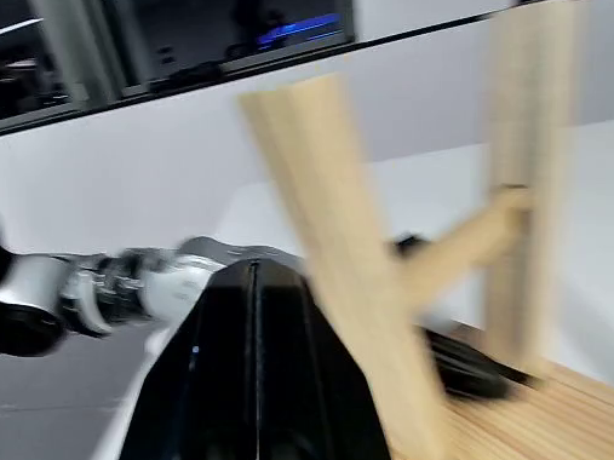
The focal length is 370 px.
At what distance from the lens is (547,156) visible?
0.666 feet

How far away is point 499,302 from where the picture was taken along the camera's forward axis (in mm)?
250

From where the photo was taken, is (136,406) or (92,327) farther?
(92,327)

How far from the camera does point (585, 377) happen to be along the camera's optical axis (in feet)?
0.874

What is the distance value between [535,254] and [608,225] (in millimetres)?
286

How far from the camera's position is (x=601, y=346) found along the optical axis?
28.9cm

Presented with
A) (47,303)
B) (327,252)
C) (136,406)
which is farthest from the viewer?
(47,303)

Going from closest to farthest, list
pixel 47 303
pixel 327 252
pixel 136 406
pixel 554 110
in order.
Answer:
pixel 136 406 → pixel 327 252 → pixel 554 110 → pixel 47 303

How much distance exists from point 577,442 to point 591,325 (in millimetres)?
119

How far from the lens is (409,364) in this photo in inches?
6.78

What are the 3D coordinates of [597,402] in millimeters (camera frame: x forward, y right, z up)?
(248, 183, -110)

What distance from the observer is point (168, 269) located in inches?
10.45

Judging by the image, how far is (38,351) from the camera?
0.917 feet

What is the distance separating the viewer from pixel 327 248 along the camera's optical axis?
0.151 m

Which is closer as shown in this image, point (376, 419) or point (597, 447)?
point (376, 419)

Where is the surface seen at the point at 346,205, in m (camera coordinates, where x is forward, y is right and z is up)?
(0.140, 0.015, 0.009)

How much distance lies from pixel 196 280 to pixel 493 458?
0.214 meters

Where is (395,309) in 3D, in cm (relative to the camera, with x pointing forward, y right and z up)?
(16.0, 3.7, -3.4)

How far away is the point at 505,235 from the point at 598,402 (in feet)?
0.435

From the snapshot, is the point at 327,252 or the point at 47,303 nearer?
the point at 327,252

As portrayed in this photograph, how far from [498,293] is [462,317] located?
94 millimetres

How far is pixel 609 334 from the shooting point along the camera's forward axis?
11.69 inches

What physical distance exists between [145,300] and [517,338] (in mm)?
259
